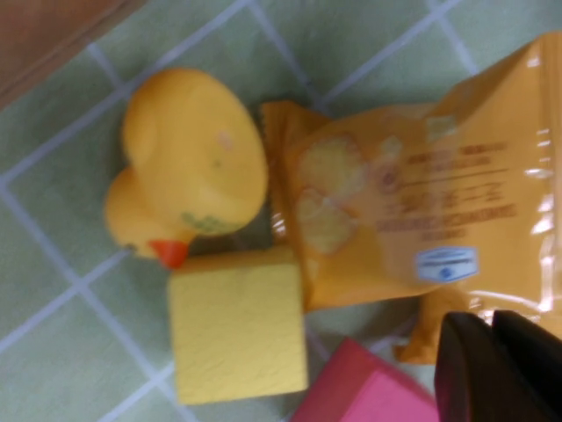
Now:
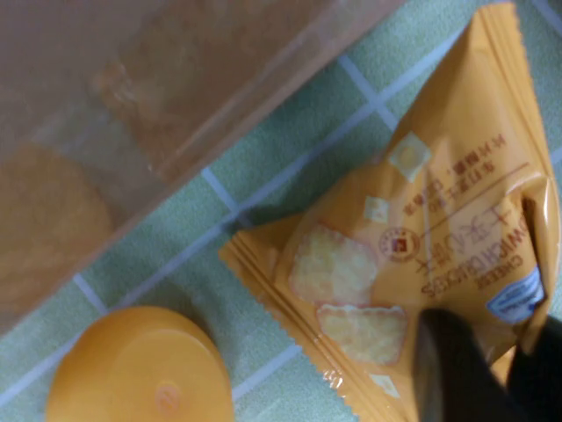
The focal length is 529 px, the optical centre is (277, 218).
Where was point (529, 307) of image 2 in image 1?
moved
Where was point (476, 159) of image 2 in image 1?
moved
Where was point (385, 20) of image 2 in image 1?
out of view
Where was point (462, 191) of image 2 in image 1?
moved
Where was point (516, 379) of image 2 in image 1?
on the gripper
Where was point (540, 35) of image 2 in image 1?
out of view
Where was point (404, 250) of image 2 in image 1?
moved
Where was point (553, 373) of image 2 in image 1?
on the gripper
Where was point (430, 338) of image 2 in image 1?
on the gripper
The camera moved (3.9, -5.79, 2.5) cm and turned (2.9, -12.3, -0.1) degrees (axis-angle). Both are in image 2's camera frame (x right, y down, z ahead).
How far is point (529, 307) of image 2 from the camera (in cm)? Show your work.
In image 1: it moved, so can't triangulate
Estimated depth ≈ 10.0 cm
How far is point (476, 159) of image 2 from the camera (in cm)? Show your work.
In image 1: it moved, so can't triangulate
Estimated depth ≈ 9.6 cm
